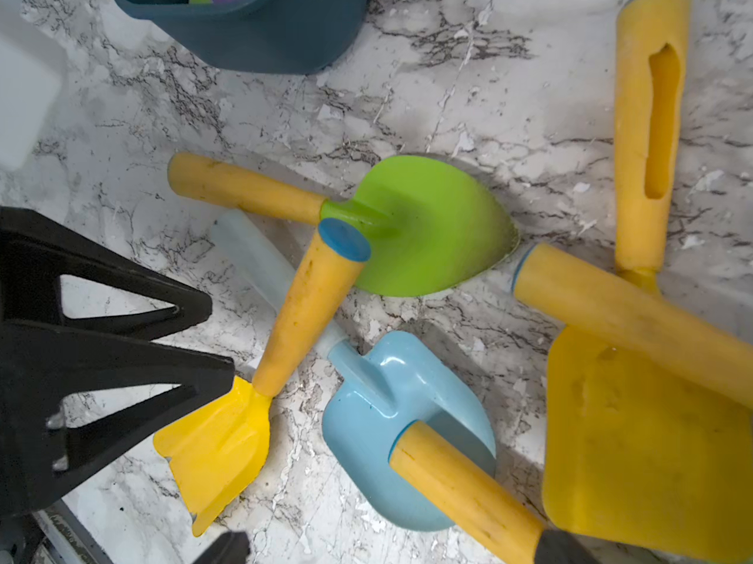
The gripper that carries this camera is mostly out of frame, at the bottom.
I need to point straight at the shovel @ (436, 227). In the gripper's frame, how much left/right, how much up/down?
Right: 2.7 cm, up: 4.2 cm
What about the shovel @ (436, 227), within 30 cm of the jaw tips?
Yes
